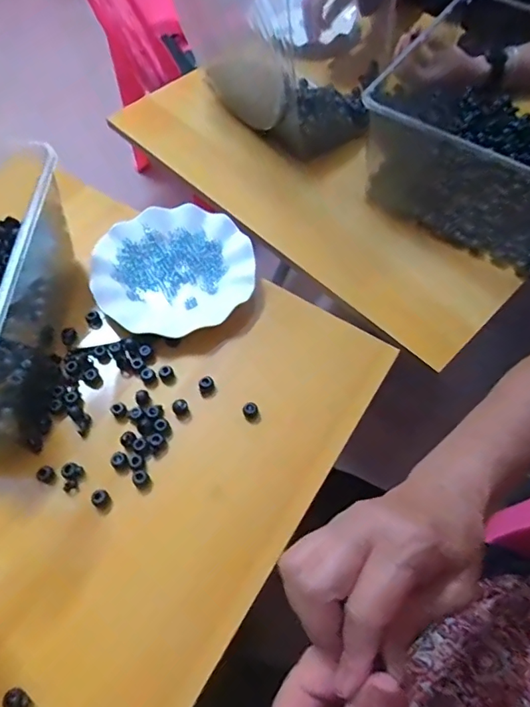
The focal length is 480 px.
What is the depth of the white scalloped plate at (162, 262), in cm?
57.0
